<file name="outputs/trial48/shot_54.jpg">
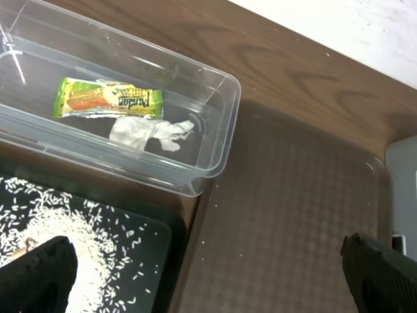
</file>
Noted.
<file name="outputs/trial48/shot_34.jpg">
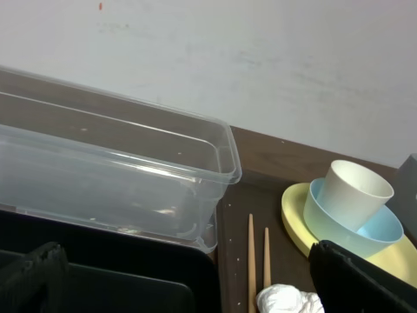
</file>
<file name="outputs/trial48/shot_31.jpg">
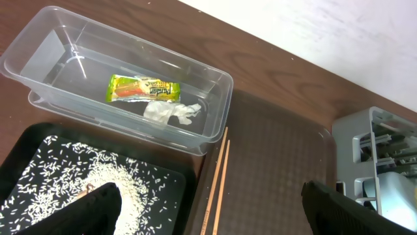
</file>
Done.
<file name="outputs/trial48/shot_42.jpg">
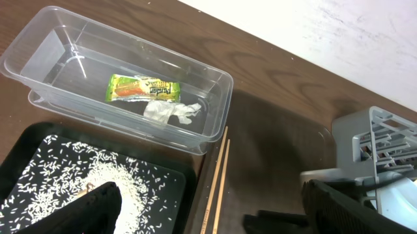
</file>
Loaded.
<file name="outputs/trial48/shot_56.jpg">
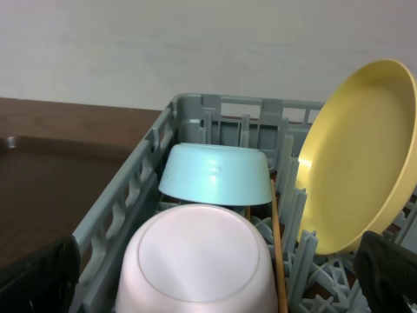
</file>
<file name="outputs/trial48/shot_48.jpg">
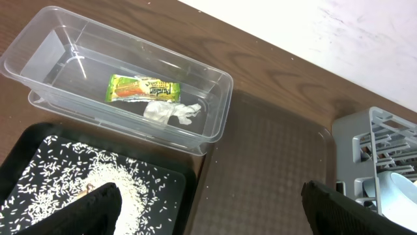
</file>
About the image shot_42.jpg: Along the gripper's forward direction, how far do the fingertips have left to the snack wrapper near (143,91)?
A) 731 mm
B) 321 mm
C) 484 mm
B
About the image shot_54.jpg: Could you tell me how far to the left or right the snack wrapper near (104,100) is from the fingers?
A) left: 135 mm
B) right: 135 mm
A
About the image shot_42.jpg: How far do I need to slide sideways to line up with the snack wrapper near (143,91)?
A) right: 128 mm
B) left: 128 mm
B
